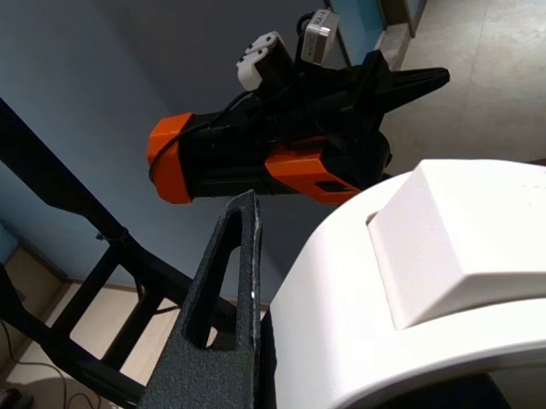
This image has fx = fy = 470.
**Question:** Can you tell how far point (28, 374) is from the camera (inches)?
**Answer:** 76.1 in

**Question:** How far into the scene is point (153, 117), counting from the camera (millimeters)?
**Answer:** 976 mm

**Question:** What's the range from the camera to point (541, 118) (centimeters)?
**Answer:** 173.5 cm

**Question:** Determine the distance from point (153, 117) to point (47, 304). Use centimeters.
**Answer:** 171.4 cm

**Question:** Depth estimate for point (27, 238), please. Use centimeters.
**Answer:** 203.1 cm

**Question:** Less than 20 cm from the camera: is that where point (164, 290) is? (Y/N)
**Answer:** N

